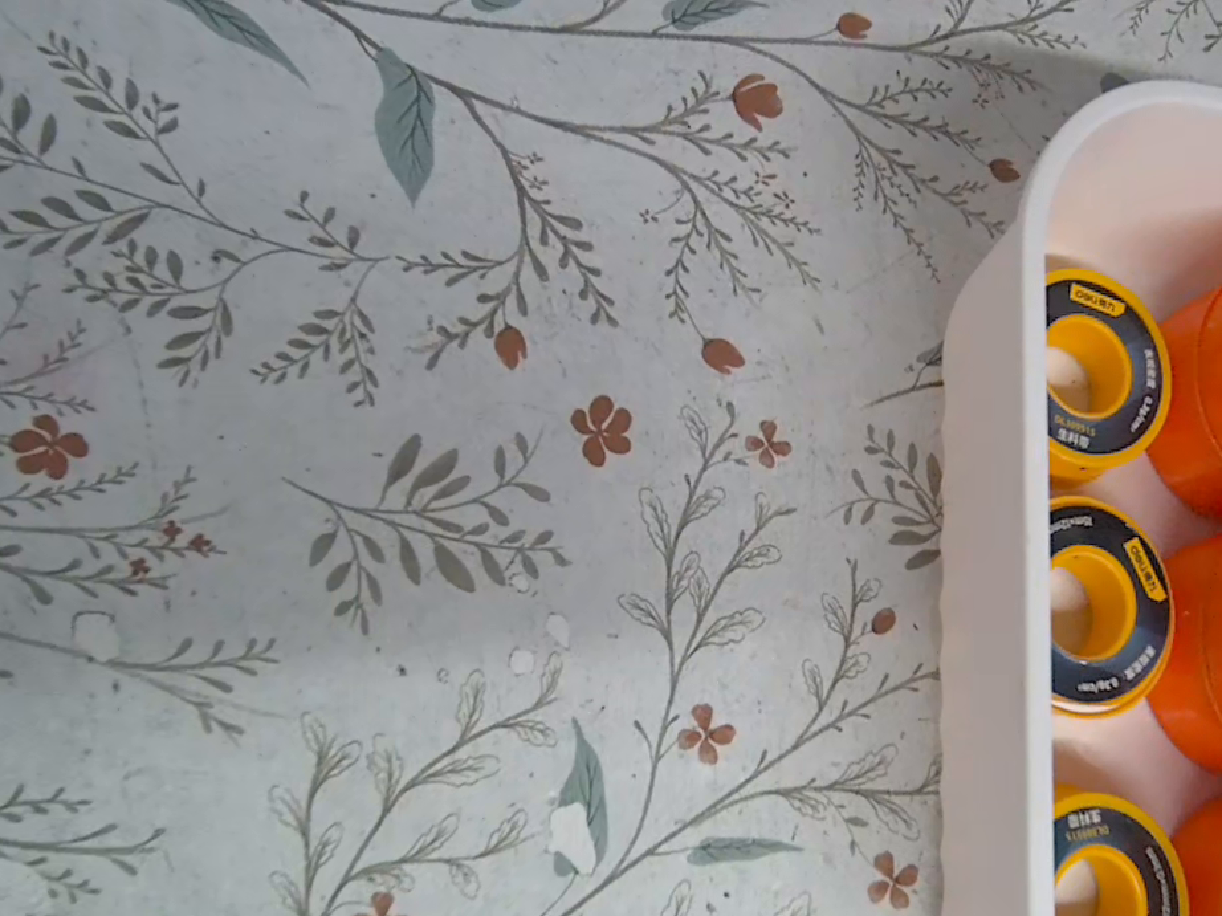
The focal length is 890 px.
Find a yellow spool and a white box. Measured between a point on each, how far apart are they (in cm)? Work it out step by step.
Yellow spool: at (1108, 351), depth ≈ 25.1 cm
White box: at (1178, 179), depth ≈ 23.8 cm
Difference in the image plane ≈ 4.2 cm
Depth difference = 25.1 − 23.8 = 1.3 cm
Distance = √(difference in the image plane² + depth difference²) = √(4.2² + 1.3²) = 4.4 cm
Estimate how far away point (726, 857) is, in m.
0.228
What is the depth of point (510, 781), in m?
0.218
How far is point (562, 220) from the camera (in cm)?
24.0
